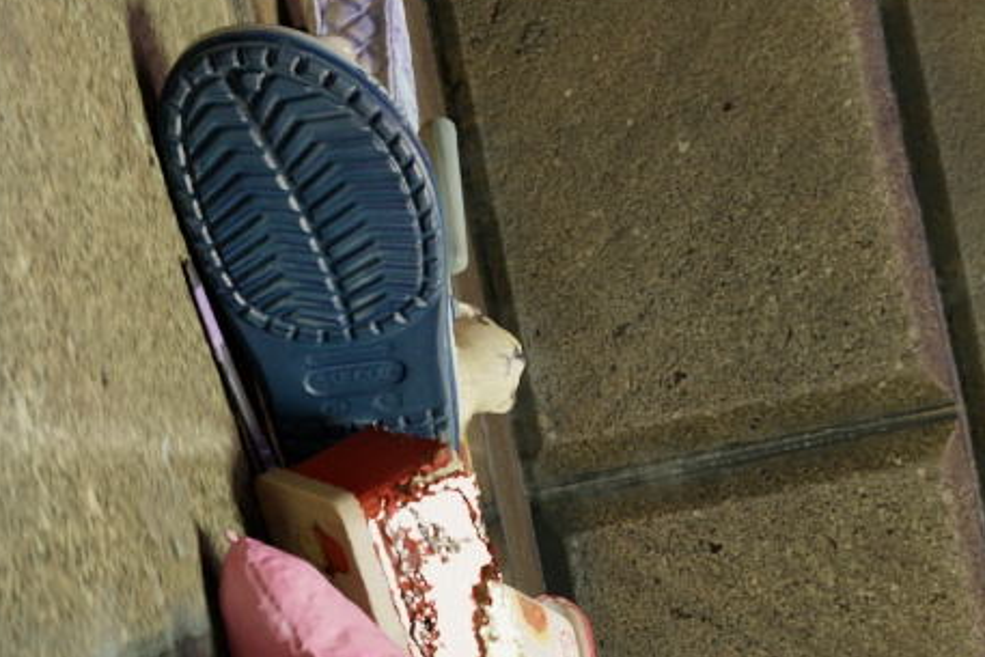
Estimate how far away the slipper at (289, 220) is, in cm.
86.2
